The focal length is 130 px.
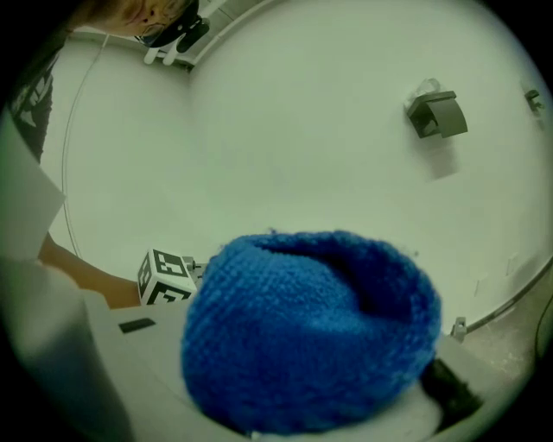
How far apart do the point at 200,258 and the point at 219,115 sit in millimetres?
802

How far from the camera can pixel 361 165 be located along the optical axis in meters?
0.359

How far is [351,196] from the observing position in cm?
39.4

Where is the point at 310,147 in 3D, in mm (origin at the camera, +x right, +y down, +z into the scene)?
(116, -257, 424)

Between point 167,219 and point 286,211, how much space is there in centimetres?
55.9

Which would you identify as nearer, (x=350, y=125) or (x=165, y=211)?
(x=350, y=125)

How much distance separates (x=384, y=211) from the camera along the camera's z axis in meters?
0.348

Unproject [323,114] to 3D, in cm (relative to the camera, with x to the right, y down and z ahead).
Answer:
(16.0, -36.9, 37.3)

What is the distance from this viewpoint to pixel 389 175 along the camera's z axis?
0.322m

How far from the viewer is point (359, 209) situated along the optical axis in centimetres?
38.9

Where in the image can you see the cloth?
[310, 328]

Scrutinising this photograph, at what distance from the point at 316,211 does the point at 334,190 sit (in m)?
0.097

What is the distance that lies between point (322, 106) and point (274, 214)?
458 millimetres

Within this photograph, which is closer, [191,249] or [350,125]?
[350,125]

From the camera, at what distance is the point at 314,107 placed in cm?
38.0

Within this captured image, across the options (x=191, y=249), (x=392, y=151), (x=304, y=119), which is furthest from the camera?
(x=191, y=249)

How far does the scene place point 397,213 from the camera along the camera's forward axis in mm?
329

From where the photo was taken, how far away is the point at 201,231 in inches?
25.39
